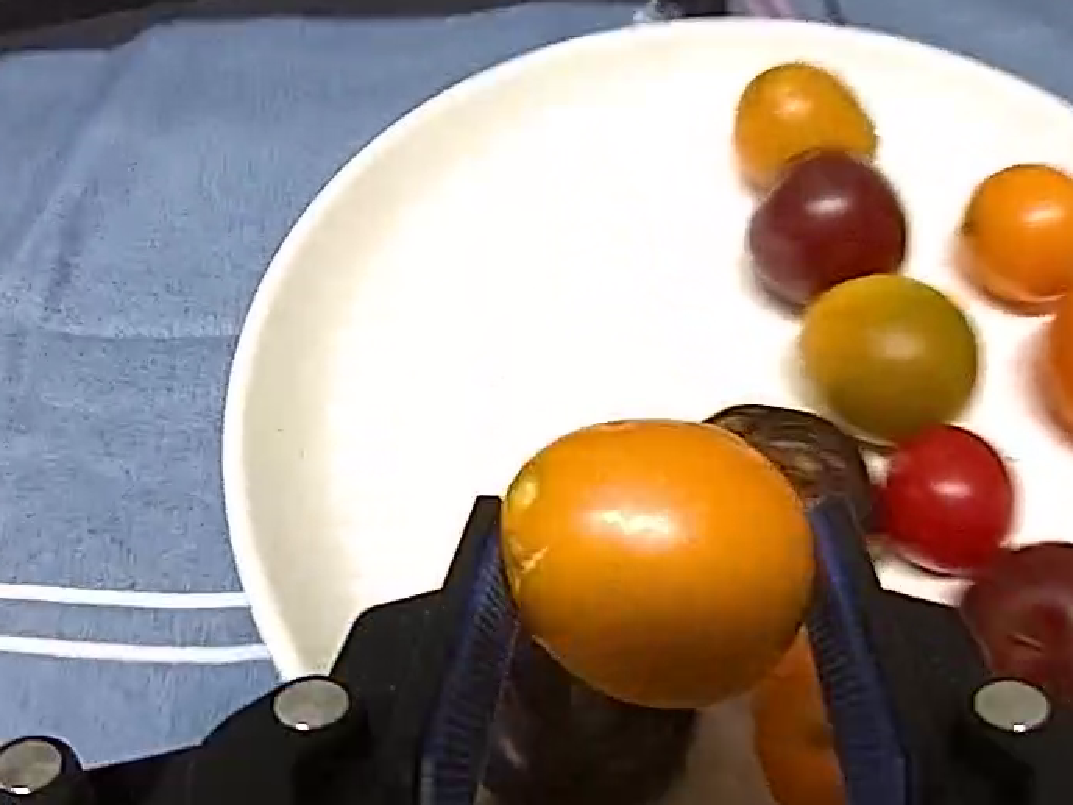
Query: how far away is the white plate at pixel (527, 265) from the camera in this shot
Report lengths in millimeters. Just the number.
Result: 246
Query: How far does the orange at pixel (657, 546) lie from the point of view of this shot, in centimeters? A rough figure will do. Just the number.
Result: 10
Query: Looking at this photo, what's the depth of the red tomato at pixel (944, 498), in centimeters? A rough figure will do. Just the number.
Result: 18
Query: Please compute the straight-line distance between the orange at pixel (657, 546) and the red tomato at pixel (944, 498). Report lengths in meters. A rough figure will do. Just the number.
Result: 0.10
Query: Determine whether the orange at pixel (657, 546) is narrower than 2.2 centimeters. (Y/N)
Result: N
